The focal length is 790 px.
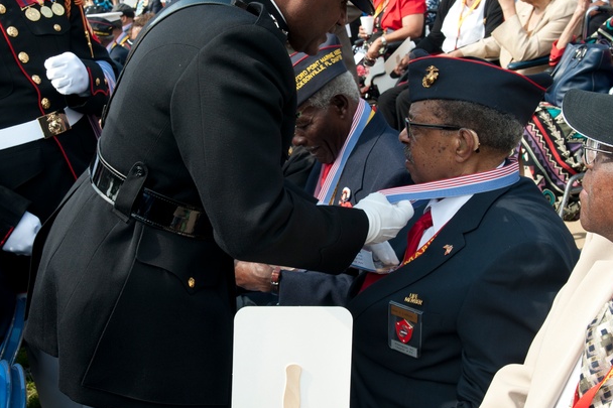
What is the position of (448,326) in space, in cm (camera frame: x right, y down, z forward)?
(42, 37, 241)

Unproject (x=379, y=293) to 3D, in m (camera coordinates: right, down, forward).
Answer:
(0.23, 0.29, 2.57)

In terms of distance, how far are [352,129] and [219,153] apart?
1458mm

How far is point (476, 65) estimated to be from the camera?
103 inches

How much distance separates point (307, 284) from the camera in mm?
2951

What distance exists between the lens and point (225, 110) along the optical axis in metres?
1.87

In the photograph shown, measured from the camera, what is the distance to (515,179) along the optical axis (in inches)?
104

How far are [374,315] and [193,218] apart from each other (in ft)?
2.41

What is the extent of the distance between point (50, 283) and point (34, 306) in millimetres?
144

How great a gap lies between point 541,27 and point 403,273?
4149 millimetres

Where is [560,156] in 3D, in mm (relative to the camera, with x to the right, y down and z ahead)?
(1691, -318, 5415)

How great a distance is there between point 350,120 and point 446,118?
0.68 m

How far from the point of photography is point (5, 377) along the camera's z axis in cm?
249

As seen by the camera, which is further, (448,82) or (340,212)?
(448,82)

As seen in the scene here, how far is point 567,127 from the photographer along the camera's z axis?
17.6ft

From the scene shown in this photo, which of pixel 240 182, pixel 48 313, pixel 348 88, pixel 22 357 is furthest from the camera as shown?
pixel 22 357

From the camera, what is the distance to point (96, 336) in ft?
7.21

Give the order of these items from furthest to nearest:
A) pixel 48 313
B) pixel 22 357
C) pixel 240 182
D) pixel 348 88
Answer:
pixel 22 357 → pixel 348 88 → pixel 48 313 → pixel 240 182

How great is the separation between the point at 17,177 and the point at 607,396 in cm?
244

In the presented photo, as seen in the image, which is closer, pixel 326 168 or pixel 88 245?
pixel 88 245

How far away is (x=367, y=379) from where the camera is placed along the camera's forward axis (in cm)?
263

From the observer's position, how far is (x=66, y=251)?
2.28 metres

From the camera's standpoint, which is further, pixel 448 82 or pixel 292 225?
pixel 448 82
